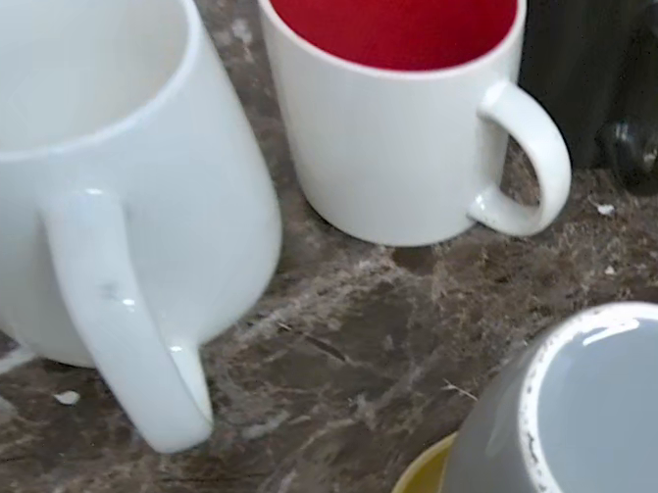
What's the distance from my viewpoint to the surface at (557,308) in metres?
~0.244 m
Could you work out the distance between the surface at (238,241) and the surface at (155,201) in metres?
~0.037 m
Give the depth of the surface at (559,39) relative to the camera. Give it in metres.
~0.247 m
